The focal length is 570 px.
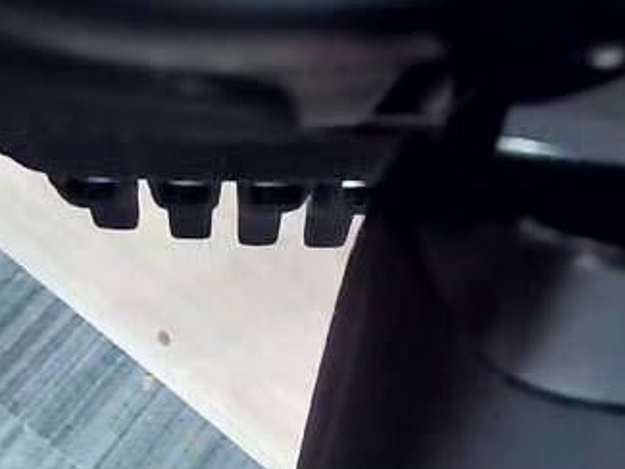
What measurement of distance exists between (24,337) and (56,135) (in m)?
0.538

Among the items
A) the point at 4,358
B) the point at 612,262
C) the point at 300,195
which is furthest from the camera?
the point at 4,358

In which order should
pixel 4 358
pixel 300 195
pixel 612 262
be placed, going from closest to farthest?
pixel 612 262 → pixel 300 195 → pixel 4 358

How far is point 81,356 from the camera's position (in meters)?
0.533

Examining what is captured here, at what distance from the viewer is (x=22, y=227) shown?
50.3 centimetres

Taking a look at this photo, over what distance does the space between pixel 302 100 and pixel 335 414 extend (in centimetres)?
2.9

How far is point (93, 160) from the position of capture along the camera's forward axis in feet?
0.190

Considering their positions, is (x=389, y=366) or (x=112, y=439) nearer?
(x=389, y=366)

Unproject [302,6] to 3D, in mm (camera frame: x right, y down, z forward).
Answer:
(-1, -19, 51)

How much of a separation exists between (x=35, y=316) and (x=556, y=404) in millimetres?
570

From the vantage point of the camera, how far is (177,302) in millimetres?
523

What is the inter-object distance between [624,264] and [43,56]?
0.150 ft

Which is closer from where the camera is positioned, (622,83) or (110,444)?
(622,83)

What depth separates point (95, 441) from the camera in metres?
0.512

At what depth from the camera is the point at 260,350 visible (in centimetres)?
54.4

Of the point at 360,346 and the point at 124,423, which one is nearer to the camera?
the point at 360,346

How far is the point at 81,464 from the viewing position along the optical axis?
19.69 inches

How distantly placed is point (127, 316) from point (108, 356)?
6.8 cm

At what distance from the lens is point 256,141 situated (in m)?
0.055

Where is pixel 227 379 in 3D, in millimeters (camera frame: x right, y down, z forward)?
(-80, 138, 527)

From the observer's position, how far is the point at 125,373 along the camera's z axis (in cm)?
54.7

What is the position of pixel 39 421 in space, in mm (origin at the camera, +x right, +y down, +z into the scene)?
(-258, 176, 496)

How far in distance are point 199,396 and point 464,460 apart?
0.525m
